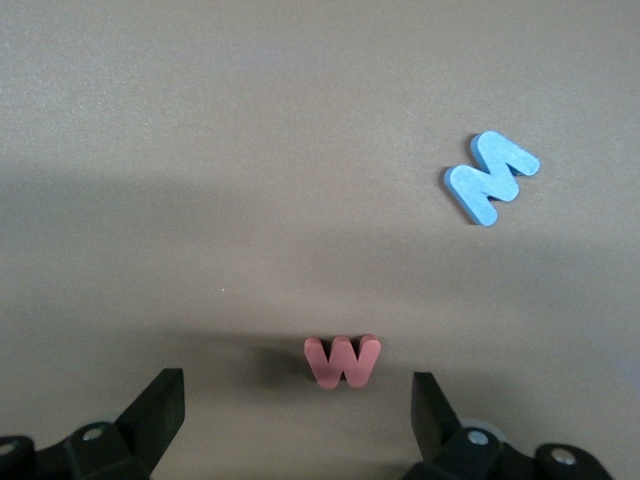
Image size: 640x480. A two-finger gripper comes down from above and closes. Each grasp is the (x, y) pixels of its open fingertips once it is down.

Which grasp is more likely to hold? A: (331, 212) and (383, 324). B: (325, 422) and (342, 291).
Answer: B

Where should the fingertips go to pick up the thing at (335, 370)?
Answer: [[318, 303], [364, 407]]

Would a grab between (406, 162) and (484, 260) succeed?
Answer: No

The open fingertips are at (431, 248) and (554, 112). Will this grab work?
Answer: Yes

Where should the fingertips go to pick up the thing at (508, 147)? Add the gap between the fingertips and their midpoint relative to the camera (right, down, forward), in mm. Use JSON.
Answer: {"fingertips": [[443, 135], [523, 211]], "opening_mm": 54, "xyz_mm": [75, -33, 180]}

